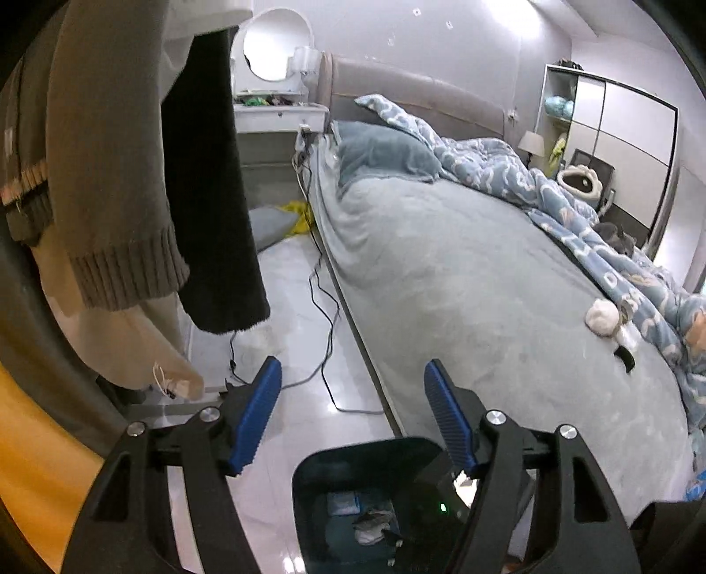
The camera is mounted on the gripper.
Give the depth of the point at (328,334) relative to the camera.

approximately 861 mm

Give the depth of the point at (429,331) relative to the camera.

approximately 447 mm

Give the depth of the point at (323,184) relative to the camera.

approximately 1086 mm

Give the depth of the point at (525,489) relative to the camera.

approximately 145 mm

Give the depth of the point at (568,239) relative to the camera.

approximately 579 mm

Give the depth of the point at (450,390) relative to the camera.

approximately 90 mm

